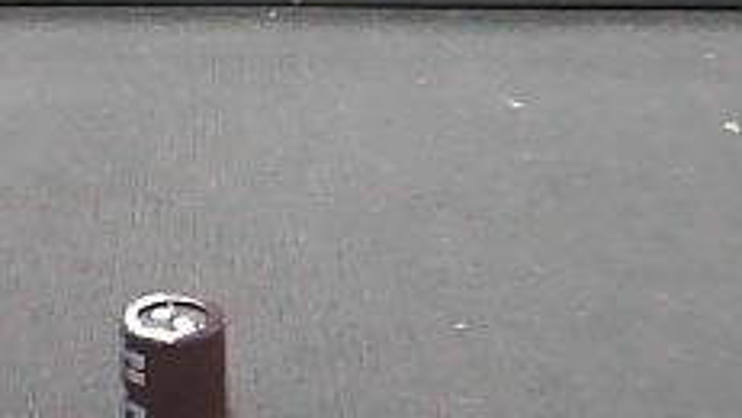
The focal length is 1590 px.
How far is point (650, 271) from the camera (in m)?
0.563
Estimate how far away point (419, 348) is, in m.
0.505
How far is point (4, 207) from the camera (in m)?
0.625
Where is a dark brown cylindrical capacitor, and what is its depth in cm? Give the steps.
Pixel: (171, 339)
Edges: (123, 382), (223, 382)
Span in pixels = 223 - 123 = 100 px
Actual span ≈ 2.8 cm
Distance from the camera = focal length * actual span / span in pixels = 1590 * 2.8 / 100 = 44.5 cm
